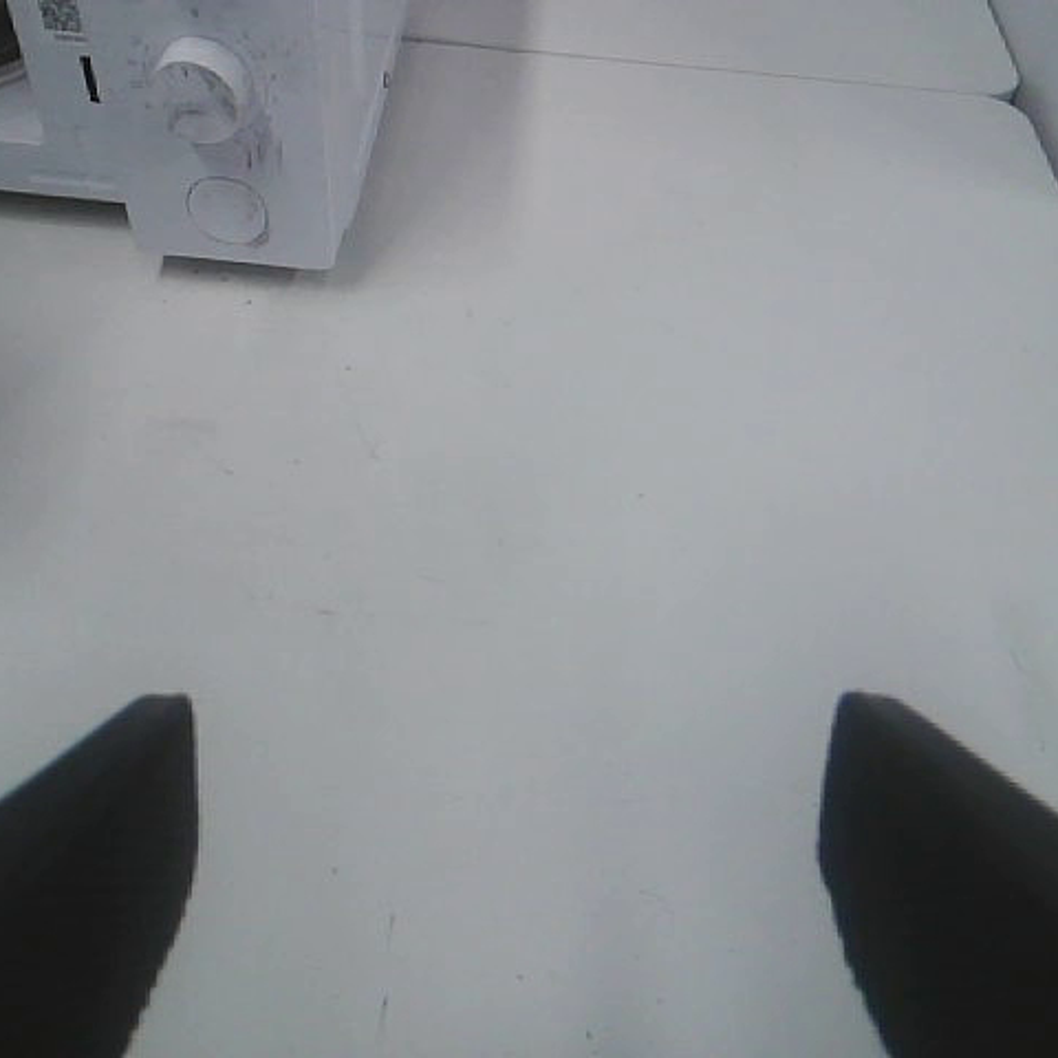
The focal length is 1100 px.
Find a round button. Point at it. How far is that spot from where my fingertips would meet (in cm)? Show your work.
Where the fingertips would meet: at (517, 772), depth ≈ 12.0 cm
Round button: at (223, 208), depth ≈ 49.3 cm
Ahead = object depth - fingertip depth = 49.3 - 12.0 = 37.3 cm
Right of the fingertips ≈ -13.1 cm
Down from the fingertips ≈ -15.5 cm
Total distance = √(ahead² + right² + down²) = √(37.3² + (-13.1)² + (-15.5)²) = 42.5 cm
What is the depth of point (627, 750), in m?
0.39
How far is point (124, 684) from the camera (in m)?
0.39
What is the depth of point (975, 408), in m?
0.52
